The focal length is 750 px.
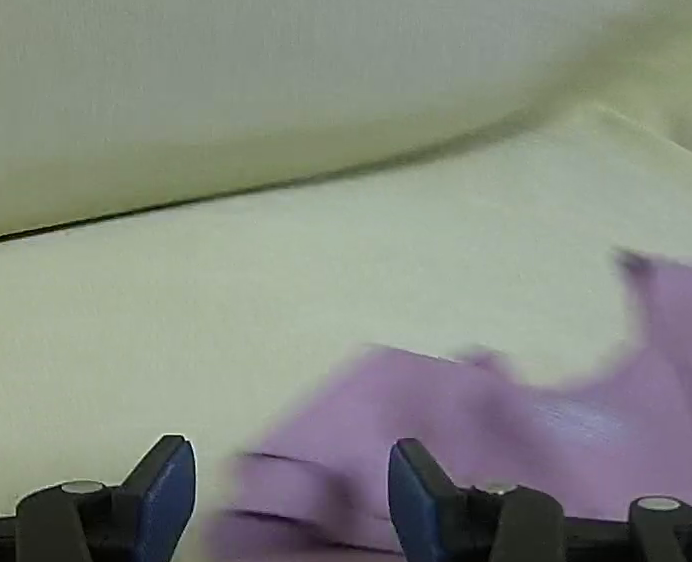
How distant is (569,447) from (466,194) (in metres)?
0.134

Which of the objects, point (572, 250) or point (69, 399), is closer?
point (69, 399)

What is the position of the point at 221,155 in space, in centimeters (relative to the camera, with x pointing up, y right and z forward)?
(4.8, -4.7, 27.8)

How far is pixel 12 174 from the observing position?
0.232m

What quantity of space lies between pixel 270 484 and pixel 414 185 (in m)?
0.165

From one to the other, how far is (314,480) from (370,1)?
0.586 ft

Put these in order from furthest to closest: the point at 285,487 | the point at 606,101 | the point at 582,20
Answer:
the point at 606,101
the point at 582,20
the point at 285,487

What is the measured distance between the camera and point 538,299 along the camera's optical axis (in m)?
0.267

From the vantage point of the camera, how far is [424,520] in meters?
0.110

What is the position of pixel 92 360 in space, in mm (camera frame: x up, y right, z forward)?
(-22, -70, 198)

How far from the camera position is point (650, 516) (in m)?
0.097

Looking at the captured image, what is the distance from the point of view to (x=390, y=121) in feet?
1.043

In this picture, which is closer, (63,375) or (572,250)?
(63,375)

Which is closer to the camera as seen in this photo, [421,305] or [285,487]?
[285,487]

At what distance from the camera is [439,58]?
1.014 ft

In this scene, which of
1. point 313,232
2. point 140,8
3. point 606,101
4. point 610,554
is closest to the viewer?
point 610,554

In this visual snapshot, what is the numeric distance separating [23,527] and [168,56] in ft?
0.605

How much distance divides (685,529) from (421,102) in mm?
256

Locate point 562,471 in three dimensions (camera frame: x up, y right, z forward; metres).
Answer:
(-0.054, 0.063, 0.204)

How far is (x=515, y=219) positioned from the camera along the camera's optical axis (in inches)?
12.04

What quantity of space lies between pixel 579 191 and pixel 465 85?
0.241ft

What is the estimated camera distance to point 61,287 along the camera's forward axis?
21.6 cm

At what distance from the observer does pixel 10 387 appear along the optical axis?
18.4cm
